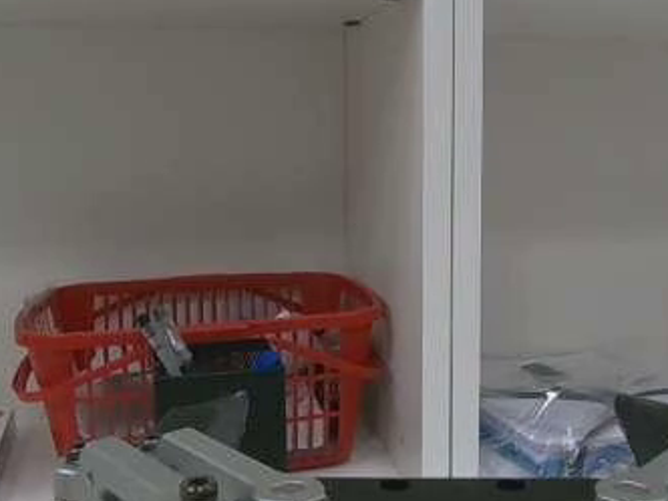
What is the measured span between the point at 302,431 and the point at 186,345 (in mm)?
115

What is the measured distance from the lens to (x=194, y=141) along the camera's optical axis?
67.5 centimetres

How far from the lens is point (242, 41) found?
670 millimetres

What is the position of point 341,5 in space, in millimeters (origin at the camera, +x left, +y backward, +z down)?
(-5, -548, -172)

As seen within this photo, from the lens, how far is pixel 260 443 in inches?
17.77

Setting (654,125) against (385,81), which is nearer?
(385,81)

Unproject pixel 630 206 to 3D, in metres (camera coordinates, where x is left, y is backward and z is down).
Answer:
(-0.294, -0.759, -0.044)

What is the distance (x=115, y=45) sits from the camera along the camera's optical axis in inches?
25.72

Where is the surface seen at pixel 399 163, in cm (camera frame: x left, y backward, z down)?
(-4.4, -52.8, -5.8)

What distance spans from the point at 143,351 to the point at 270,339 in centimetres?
7.9

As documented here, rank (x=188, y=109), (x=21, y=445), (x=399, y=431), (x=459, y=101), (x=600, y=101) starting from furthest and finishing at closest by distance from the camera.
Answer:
(x=600, y=101)
(x=188, y=109)
(x=21, y=445)
(x=399, y=431)
(x=459, y=101)

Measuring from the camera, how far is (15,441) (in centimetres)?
63.5

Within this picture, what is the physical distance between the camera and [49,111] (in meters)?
0.651

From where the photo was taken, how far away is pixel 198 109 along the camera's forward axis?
672 mm

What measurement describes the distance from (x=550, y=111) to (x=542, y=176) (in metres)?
0.061

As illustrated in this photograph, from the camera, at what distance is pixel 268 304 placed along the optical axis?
0.693m

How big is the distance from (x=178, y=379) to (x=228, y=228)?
27.5cm

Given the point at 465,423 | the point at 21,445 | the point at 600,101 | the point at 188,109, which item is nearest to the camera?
the point at 465,423

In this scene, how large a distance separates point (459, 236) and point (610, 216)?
0.338m

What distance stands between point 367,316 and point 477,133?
0.149m

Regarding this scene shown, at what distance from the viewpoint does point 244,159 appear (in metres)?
0.686

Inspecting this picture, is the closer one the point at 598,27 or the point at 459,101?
the point at 459,101

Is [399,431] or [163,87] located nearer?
[399,431]
